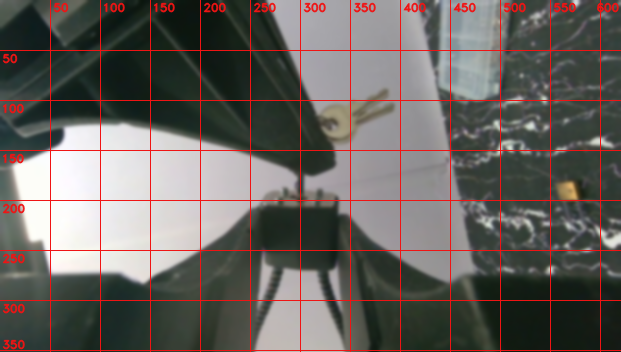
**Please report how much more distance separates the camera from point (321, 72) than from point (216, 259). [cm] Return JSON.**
{"estimate_cm": 66.7}

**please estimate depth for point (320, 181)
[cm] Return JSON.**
{"estimate_cm": 75.3}

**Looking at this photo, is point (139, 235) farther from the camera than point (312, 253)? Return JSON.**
{"estimate": true}

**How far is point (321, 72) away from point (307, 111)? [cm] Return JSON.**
{"estimate_cm": 67.7}

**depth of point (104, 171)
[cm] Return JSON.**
{"estimate_cm": 71.1}

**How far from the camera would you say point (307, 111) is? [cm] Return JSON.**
{"estimate_cm": 11.7}

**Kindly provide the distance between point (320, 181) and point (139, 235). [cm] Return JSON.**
{"estimate_cm": 43.3}

